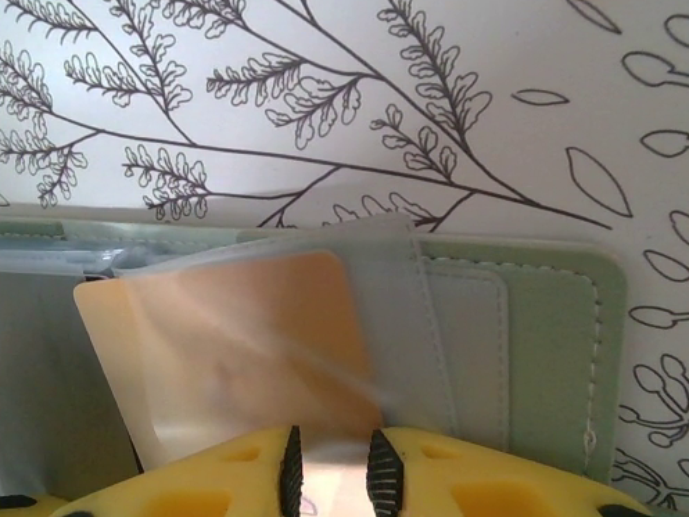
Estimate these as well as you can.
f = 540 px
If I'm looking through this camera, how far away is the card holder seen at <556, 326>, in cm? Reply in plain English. Along the camera's viewing axis, the card holder seen at <556, 326> is 7.6 centimetres out.
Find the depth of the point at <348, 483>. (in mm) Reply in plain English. The camera sees the point at <348, 483> at a depth of 97 millimetres.
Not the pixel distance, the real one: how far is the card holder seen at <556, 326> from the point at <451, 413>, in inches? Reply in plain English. The Euclidean distance from the card holder seen at <556, 326> to the point at <451, 413> measures 0.9 inches.
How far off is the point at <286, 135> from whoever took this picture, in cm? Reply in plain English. The z-distance from the camera to the point at <286, 135> is 8.4 centimetres.
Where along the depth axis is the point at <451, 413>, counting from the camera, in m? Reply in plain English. The distance between the lens and the point at <451, 413> is 0.086 metres.
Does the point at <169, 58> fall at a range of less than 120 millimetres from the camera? Yes
